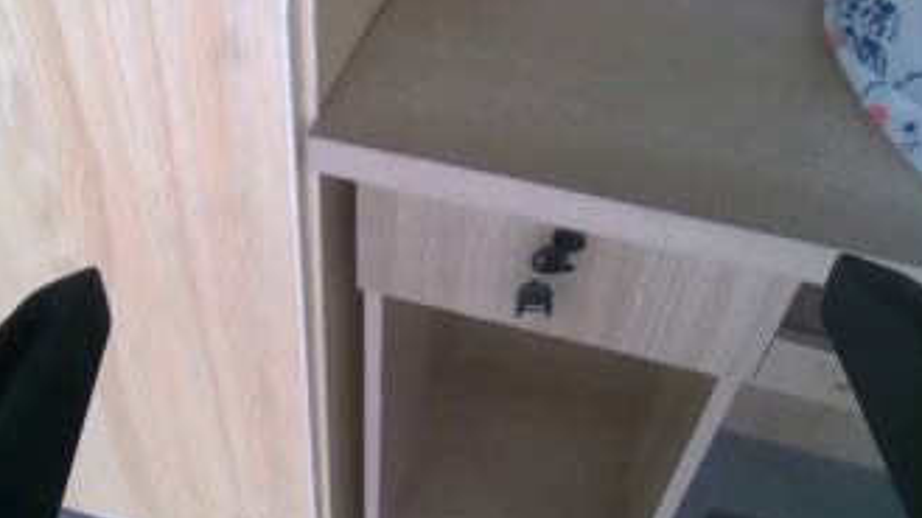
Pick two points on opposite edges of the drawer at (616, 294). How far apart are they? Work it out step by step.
Physical span ≈ 26.7 cm
Endpoints: (360, 235), (775, 331)
Span in the image = sqrt((775 - 360)^2 + (331 - 235)^2) = 426 px
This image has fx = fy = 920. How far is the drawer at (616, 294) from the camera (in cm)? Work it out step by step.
Depth = focal length * physical span / span in the image = 920 * 26.7 / 426 = 57.7 cm
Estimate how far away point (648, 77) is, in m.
0.593
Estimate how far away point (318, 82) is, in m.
0.549
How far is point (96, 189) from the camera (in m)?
0.635
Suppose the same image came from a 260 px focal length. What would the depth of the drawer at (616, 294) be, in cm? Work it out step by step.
Depth = focal length * physical span / span in the image = 260 * 26.7 / 426 = 16.3 cm
